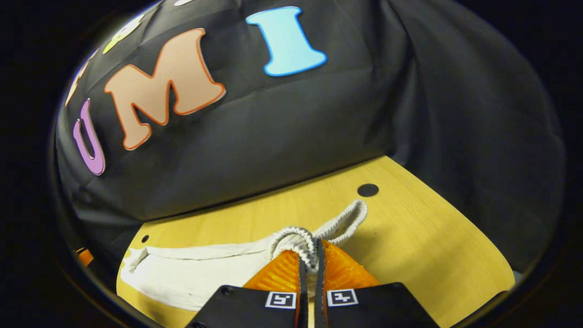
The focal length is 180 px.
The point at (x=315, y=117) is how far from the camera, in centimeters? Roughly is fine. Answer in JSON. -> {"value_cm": 40}
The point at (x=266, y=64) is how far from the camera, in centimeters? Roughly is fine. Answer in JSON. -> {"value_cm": 32}
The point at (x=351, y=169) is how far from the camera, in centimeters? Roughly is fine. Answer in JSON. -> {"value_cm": 51}
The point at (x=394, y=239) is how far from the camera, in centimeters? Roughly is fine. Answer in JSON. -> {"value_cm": 25}
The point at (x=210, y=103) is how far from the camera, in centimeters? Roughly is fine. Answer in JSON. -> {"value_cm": 34}
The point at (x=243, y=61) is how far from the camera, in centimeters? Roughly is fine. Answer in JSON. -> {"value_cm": 31}
